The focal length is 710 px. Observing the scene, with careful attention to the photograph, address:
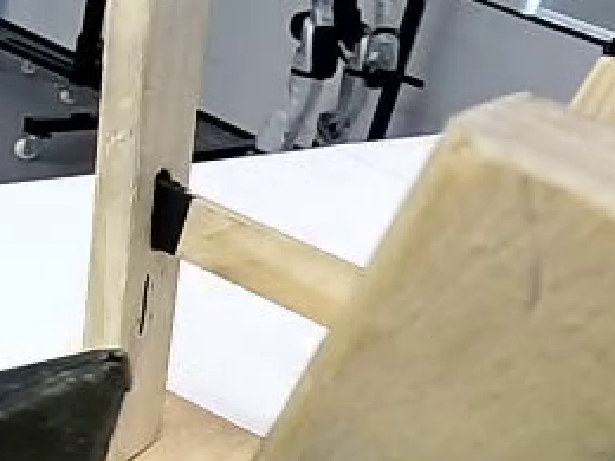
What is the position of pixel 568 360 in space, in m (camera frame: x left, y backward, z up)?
(-0.024, -0.063, -0.012)

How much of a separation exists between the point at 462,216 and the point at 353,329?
0.64 inches

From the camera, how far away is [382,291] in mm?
69

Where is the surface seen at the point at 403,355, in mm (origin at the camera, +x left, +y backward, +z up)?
(-9, -70, -12)

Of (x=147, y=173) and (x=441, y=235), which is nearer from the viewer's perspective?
(x=441, y=235)

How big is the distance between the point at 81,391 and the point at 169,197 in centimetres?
19.2

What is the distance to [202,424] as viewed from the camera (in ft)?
1.175

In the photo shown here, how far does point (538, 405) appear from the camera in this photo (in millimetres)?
66

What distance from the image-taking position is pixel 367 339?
0.231ft

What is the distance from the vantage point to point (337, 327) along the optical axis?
73 mm

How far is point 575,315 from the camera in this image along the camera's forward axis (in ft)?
0.204

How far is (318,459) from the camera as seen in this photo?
0.077 metres

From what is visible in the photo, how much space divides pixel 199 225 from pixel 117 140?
0.043 metres

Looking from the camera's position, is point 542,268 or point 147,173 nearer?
point 542,268

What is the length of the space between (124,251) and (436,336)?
0.723 feet

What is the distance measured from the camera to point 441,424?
0.070 meters
